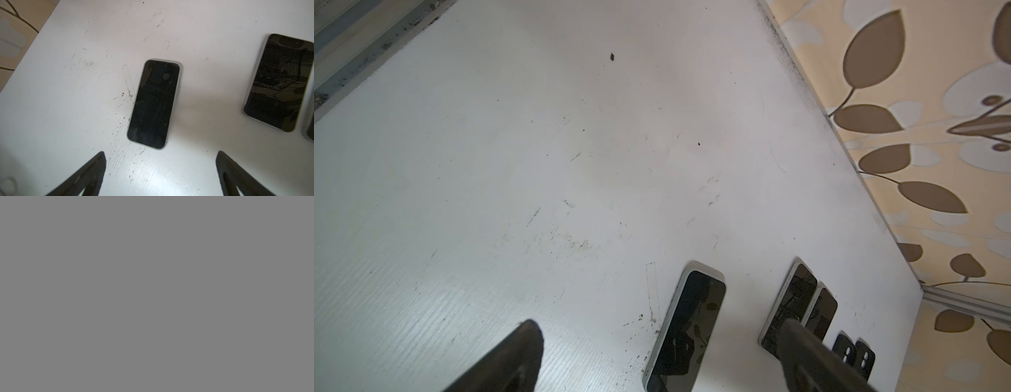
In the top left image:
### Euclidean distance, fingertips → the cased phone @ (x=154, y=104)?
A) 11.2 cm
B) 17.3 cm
A)

